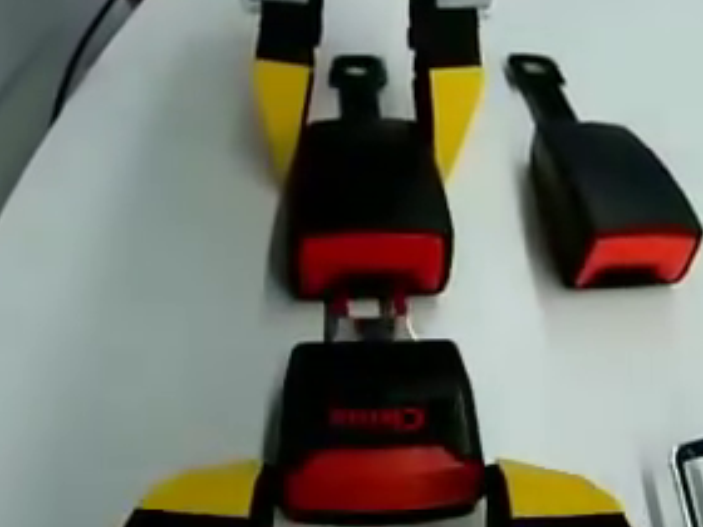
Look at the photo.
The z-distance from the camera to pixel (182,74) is 0.270 m.
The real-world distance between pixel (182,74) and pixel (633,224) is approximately 0.237 m.
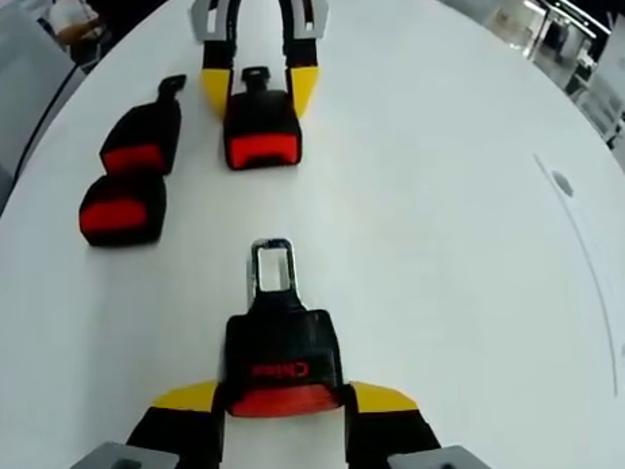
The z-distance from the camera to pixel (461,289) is 0.167 m.
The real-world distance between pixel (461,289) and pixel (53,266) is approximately 0.275 m.
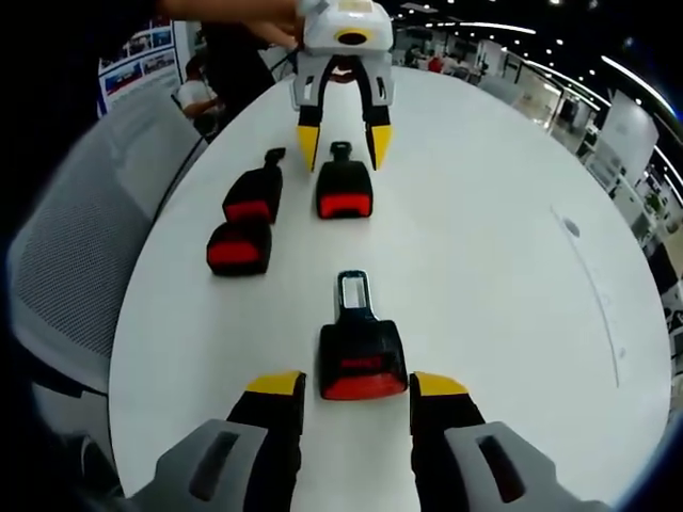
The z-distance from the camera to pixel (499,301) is 0.165 m.
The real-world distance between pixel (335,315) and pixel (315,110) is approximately 0.189 m.
